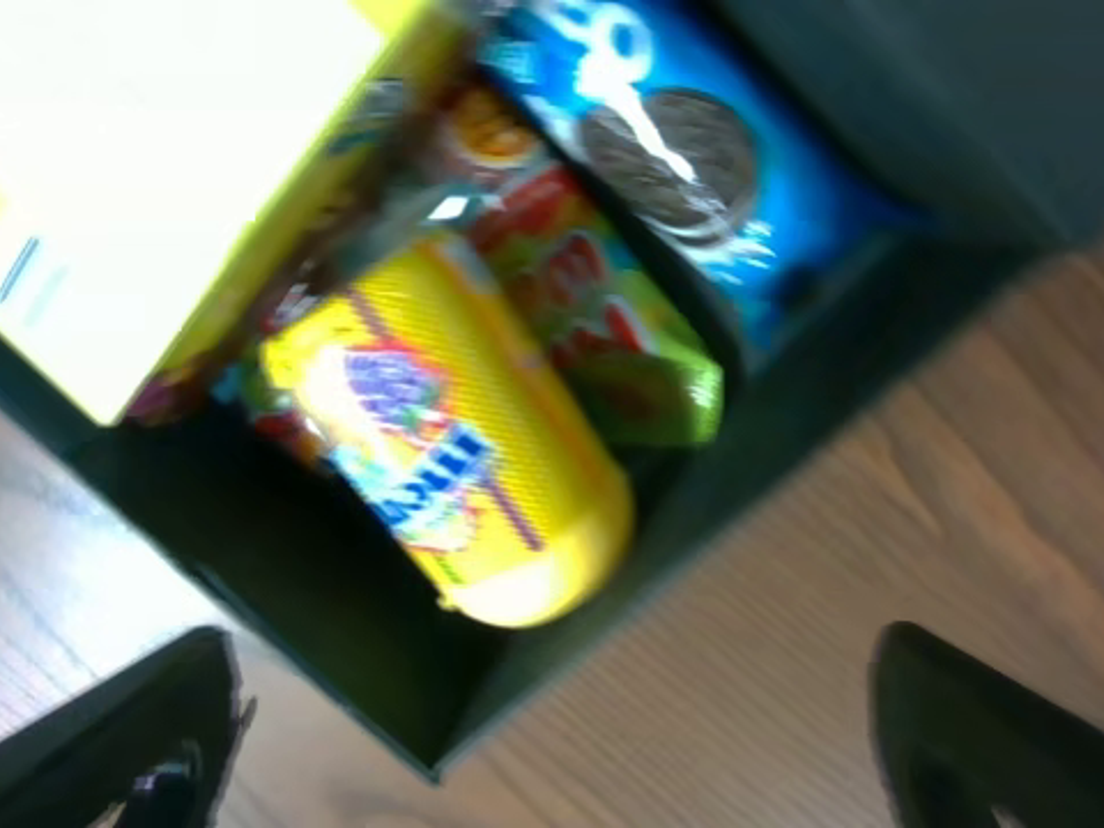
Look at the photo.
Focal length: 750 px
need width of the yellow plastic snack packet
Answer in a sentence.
The yellow plastic snack packet measures 0.052 m across.
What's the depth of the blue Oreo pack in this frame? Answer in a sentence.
Seen from the camera, the blue Oreo pack lies at a depth of 0.168 m.
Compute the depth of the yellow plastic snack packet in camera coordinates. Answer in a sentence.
Relative to the camera, the yellow plastic snack packet sits at a depth of 0.162 m.
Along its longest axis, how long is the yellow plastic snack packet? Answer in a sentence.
Physically, the yellow plastic snack packet is about 0.090 m in length.
